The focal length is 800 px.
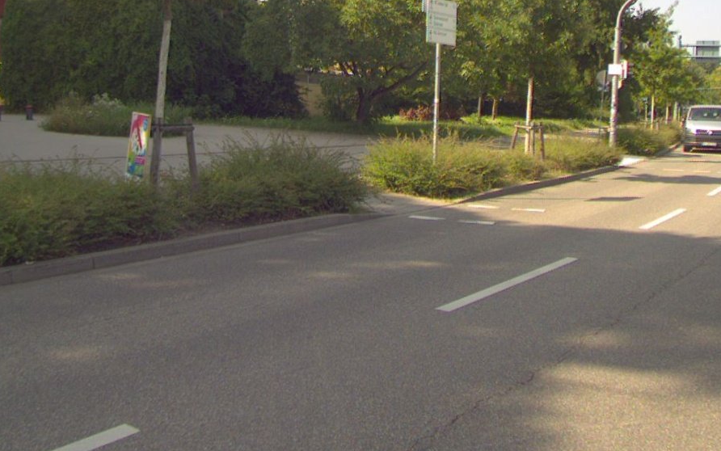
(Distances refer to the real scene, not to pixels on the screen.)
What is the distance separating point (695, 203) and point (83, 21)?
26.9 metres

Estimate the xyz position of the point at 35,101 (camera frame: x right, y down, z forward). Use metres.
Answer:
(-14.26, -5.14, 33.64)

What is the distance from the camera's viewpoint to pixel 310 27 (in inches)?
1055

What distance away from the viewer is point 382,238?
30.7 feet

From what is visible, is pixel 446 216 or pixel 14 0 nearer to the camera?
pixel 446 216

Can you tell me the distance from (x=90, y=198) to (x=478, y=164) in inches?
358

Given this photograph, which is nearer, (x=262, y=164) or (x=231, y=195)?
(x=231, y=195)

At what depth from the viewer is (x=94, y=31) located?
3289 centimetres

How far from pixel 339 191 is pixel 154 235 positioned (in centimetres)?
342

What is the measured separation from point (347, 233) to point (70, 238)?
3.32 metres

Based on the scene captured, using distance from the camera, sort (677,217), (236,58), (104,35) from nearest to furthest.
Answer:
(677,217), (104,35), (236,58)

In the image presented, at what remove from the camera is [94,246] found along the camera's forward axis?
7.70 metres

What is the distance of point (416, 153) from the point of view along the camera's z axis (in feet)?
46.5

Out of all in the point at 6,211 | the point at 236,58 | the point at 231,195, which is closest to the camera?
the point at 6,211

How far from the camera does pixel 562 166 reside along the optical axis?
1989cm

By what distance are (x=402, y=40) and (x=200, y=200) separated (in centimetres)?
1895

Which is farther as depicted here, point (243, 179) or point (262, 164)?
point (262, 164)

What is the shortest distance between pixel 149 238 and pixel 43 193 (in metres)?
1.29

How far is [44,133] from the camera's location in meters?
20.4

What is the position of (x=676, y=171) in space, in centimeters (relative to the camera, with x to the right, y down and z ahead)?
(808, -139, 2166)

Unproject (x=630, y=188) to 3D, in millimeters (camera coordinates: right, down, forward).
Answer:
(5249, -731, 16468)

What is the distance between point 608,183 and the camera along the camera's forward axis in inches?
691

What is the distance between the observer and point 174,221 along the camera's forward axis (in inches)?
340
